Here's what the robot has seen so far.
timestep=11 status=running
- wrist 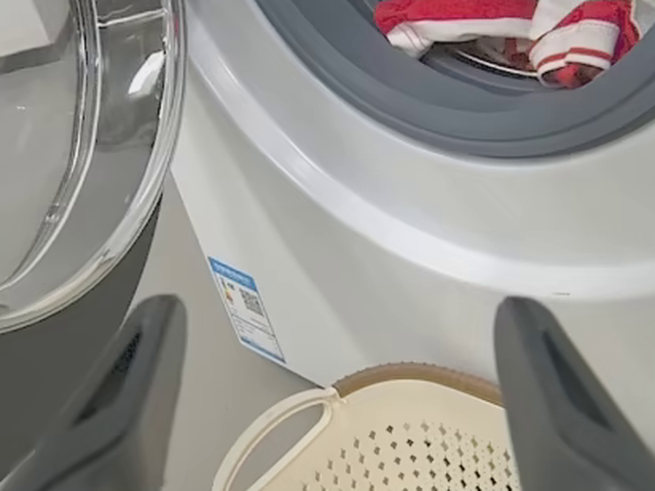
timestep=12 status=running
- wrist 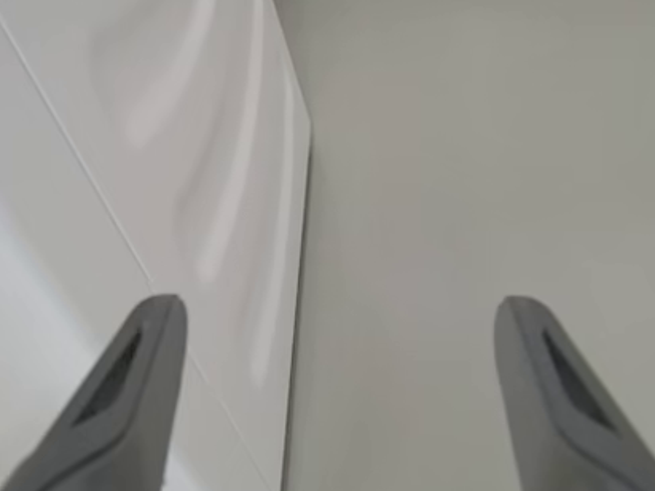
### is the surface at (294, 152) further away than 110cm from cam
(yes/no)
No.

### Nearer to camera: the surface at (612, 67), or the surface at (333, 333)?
surface at (333, 333)

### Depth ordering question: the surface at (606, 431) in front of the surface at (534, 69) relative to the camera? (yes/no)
Yes.

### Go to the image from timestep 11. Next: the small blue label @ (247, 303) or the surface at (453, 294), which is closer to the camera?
surface at (453, 294)

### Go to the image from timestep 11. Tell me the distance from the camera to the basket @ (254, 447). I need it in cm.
49.5

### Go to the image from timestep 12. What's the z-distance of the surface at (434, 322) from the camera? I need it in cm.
57.5

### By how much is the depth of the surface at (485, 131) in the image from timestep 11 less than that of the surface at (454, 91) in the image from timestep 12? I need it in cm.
35.6

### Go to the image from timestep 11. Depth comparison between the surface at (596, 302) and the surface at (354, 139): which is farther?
surface at (354, 139)

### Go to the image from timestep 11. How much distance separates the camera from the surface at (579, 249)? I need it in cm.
42.0

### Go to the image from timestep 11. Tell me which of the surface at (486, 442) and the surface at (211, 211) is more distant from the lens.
surface at (211, 211)

